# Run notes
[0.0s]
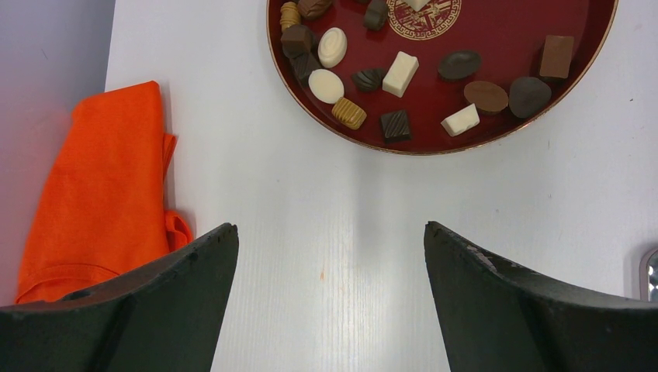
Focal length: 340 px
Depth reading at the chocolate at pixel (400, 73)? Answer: Around 30.2 cm.
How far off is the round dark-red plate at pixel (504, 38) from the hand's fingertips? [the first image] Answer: About 26.4 cm straight-line.
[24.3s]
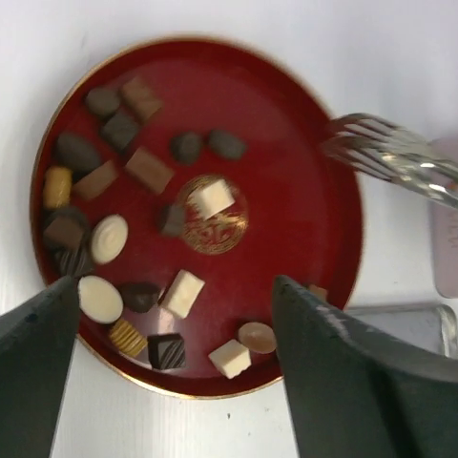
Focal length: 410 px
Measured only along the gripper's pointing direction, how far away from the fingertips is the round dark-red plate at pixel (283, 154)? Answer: 22.5 cm ahead.
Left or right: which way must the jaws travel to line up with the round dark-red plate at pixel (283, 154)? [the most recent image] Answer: Looks like right.
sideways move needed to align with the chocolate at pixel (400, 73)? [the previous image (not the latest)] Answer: Approximately 6.3 cm right.
